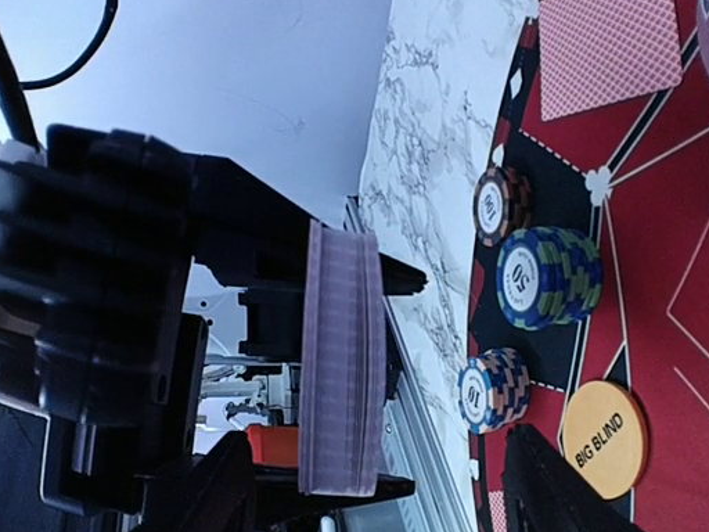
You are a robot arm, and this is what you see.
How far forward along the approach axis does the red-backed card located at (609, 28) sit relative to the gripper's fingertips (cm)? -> 12.3
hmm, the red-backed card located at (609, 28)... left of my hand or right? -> right
